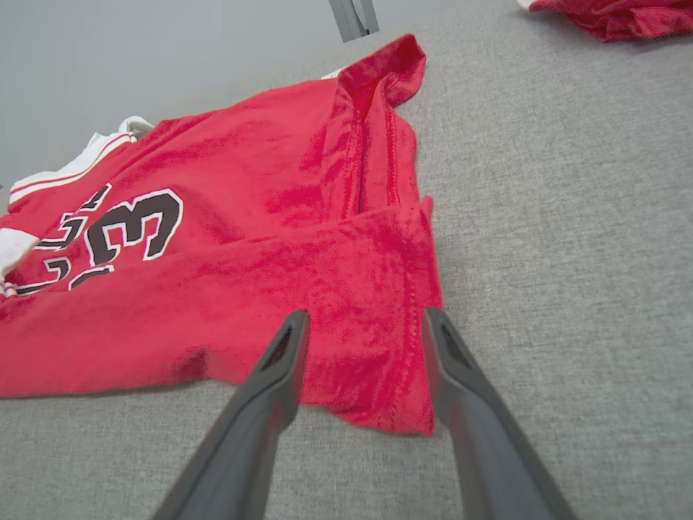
<question>What depth does the camera see the surface at (39, 342) at?</question>
<answer>195mm.</answer>
<question>Tell me which of the surface at (225, 380) and the surface at (447, 46) is more distant from the lens.</question>
<answer>The surface at (447, 46).</answer>
<question>how far away is the surface at (402, 283) from the camera in this shot</question>
<answer>128mm.</answer>
<question>Report the depth value at the surface at (542, 48).</question>
<answer>205mm.</answer>
<question>So how far is the surface at (402, 283) from the surface at (542, 48)?</question>
<answer>185mm.</answer>
